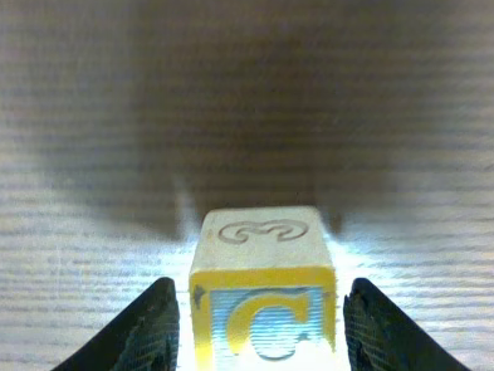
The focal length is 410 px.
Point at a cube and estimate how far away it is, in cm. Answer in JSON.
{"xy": [262, 287], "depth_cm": 8.0}
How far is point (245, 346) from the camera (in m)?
0.083
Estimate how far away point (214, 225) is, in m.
0.099
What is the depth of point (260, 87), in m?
0.100
